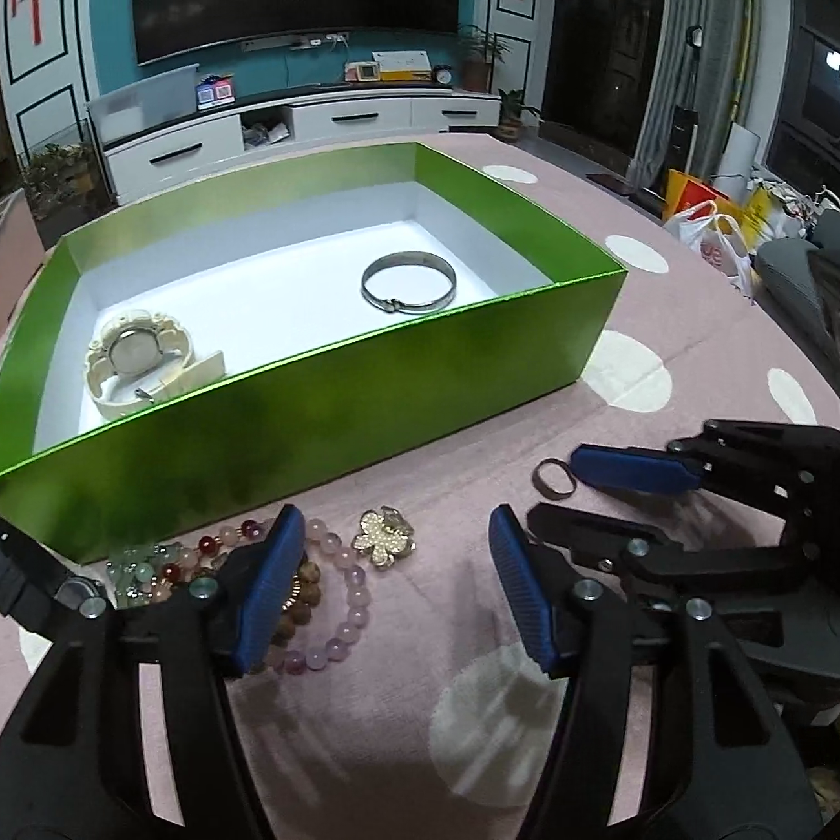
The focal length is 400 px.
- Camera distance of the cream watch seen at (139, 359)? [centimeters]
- Approximately 18.5 cm.
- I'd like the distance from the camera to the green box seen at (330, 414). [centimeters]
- I'd estimate 13.0 cm.
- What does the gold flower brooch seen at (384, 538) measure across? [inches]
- Around 0.9 in across.
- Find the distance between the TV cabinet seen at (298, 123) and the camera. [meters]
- 1.398 m, roughly.
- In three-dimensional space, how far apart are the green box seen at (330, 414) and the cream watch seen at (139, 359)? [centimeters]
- Around 13.5 cm, point to point.
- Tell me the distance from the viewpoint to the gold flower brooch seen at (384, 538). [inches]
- Roughly 5.6 in from the viewpoint.
